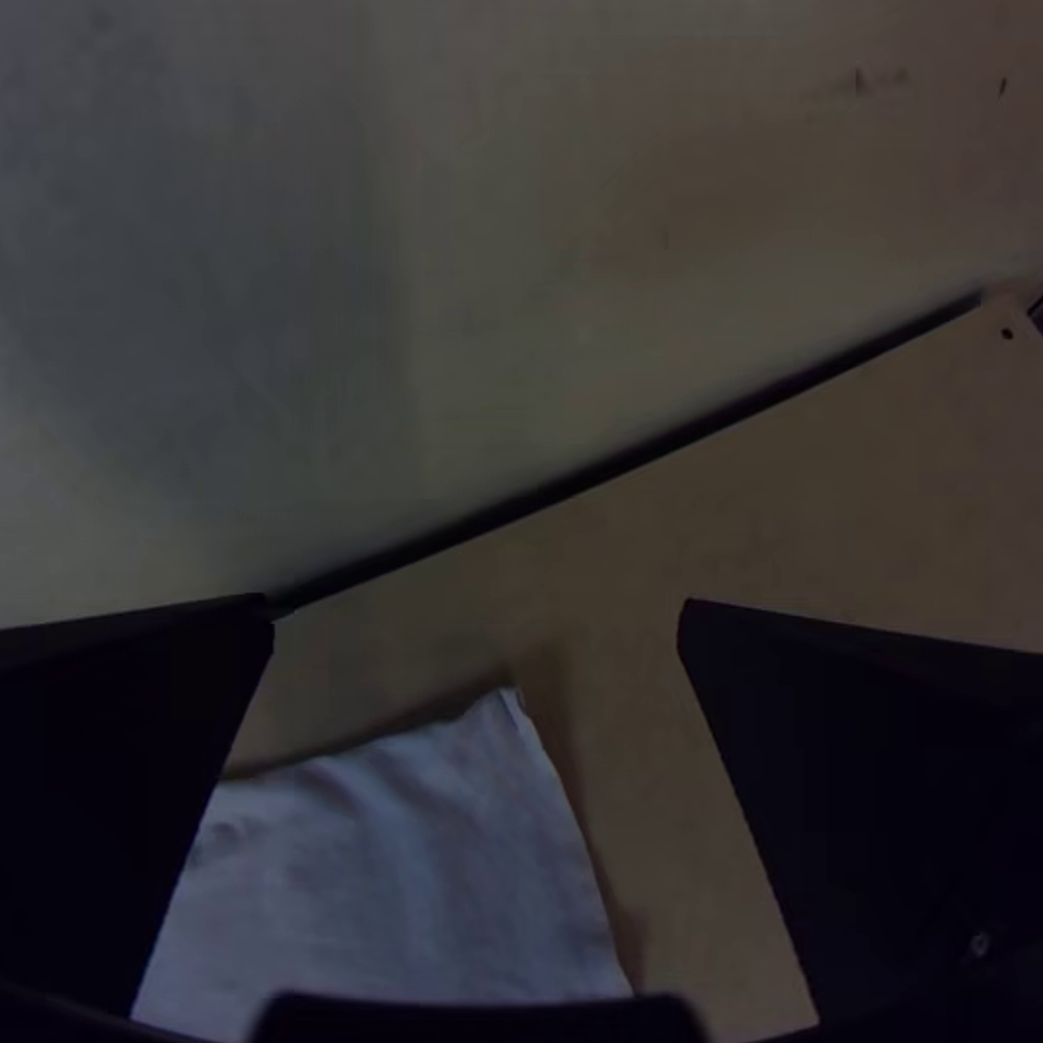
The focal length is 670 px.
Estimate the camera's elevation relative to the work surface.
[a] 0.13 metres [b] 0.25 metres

b

